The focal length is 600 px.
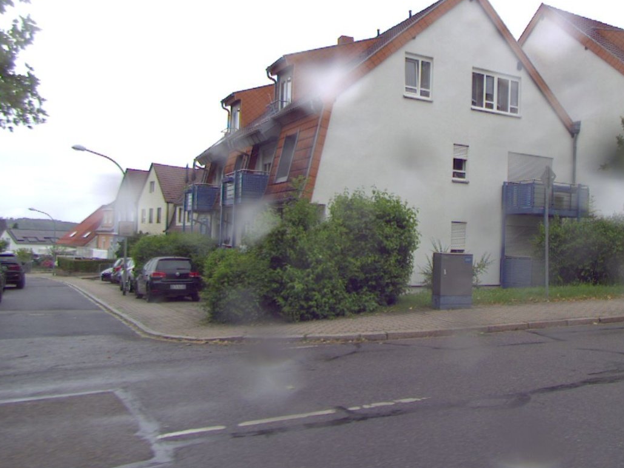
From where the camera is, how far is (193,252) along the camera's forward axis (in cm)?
2453

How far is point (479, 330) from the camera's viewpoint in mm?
9741

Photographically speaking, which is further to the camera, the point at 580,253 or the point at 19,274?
the point at 19,274

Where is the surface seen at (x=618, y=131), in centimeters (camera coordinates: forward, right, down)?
(2185, 1173, -376)

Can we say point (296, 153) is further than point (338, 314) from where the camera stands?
Yes

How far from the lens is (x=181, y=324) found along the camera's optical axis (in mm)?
11995

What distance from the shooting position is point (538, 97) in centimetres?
2338

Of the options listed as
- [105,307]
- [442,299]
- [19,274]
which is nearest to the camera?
[442,299]

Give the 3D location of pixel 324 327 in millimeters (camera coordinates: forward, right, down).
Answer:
(9818, 221, 1460)

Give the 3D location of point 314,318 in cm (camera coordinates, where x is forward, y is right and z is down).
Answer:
(1118, 6, 151)

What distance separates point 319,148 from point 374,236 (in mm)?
7867

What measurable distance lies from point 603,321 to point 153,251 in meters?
18.7

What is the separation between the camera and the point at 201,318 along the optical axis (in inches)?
496

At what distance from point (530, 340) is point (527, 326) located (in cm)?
154

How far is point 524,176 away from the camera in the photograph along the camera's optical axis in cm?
2309

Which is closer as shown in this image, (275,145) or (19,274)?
(275,145)

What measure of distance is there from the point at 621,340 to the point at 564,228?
11.3 meters

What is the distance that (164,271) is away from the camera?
20.3 metres

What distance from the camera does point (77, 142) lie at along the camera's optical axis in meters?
24.4

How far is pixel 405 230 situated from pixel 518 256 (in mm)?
10679

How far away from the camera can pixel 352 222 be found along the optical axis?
12545 mm

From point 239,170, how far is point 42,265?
46.9 metres

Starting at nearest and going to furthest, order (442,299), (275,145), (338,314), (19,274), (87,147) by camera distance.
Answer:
(338,314), (442,299), (275,145), (87,147), (19,274)
